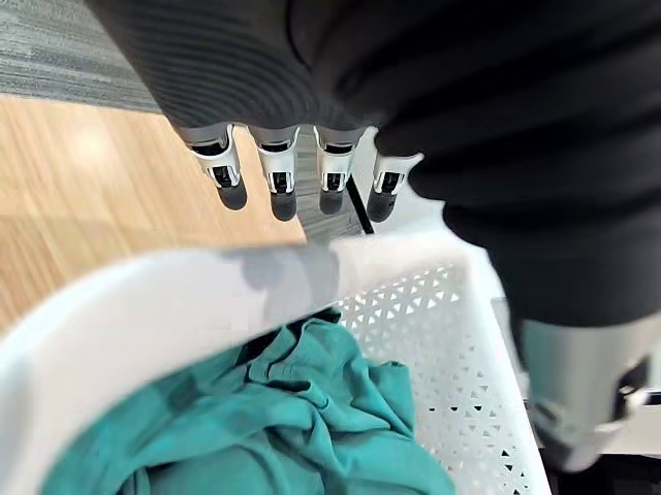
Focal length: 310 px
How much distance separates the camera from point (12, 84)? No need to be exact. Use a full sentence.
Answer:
The camera is separated from point (12, 84) by 20 inches.
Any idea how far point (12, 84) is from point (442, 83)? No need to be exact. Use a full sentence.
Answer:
A string stretched from point (12, 84) to point (442, 83) would measure 31 inches.
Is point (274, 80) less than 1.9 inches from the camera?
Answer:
No
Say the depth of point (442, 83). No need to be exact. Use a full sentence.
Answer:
Along the camera's viewing axis, point (442, 83) is 2 inches out.
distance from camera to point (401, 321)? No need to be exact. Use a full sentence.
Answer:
The camera's distance to point (401, 321) comes out to 9 inches.
